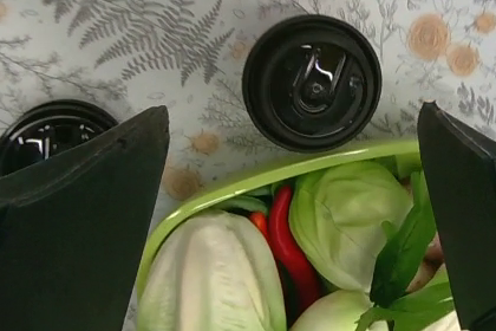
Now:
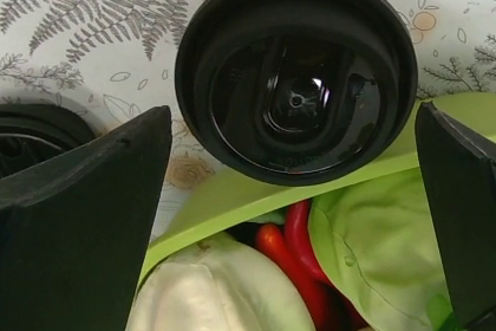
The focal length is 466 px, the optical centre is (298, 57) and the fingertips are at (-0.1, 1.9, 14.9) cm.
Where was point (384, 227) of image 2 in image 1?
[352, 191]
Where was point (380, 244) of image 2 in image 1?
[349, 201]
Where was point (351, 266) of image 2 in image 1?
[327, 220]
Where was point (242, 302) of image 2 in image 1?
[246, 248]
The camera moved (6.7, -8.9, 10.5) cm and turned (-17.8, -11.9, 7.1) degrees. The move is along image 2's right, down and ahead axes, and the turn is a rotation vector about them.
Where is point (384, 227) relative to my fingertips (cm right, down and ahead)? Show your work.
Same point in image 1: (352, 191)
Lens distortion: small
Without the rotation = (352, 191) rotated by (17.8, 11.9, -7.1) degrees = (458, 32)
Parallax in y = 32 - 227 = -195 px
Pixels from centre = 32 - 57 = -25 px
Depth = (focal length * move down - pixels from centre * move ahead) / parallax = (466 * (-8.9) - (-25) * 10.5) / (-195) = (-4147.4 - (-262.5)) / (-195) = -3884.9 / (-195) = 19.9 cm
Right of the camera = (x - centre x) * depth / focal length = (384 - 298) * 19.9 / 466 = 3.7 cm
Down from the camera = (y - centre y) * depth / focal length = (227 - 57) * 19.9 / 466 = 7.3 cm
Offset = (right, down, depth) - fingertips = (3.7, 7.3, 19.9) - (-0.1, 1.9, 14.9) = (3.8, 5.4, 5.0) cm
Is that point where the fingertips would close? no
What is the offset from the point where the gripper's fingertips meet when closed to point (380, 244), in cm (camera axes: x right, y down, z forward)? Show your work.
Same point in image 1: (349, 201)
Lens distortion: small
Without the rotation = (349, 201) rotated by (17.8, 11.9, -7.1) degrees = (456, 41)
Parallax in y = 41 - 244 = -203 px
Pixels from centre = 41 - 57 = -16 px
Depth = (focal length * move down - pixels from centre * move ahead) / parallax = (466 * (-8.9) - (-16) * 10.5) / (-203) = (-4147.4 - (-168)) / (-203) = -3979.4 / (-203) = 19.6 cm
Right of the camera = (x - centre x) * depth / focal length = (380 - 298) * 19.6 / 466 = 3.4 cm
Down from the camera = (y - centre y) * depth / focal length = (244 - 57) * 19.6 / 466 = 7.9 cm
Offset = (right, down, depth) - fingertips = (3.4, 7.9, 19.6) - (-0.1, 1.9, 14.9) = (3.5, 6.0, 4.7) cm
Is that point where the fingertips would close? no
